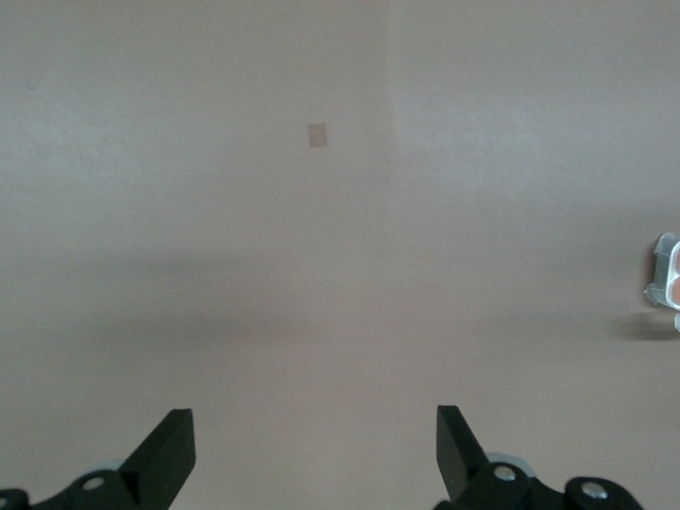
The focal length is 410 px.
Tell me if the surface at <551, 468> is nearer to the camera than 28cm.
no
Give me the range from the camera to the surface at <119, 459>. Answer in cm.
Around 61.3cm.
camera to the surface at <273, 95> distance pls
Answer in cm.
About 53.3cm.
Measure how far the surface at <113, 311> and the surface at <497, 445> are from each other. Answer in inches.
The distance is about 23.6in.
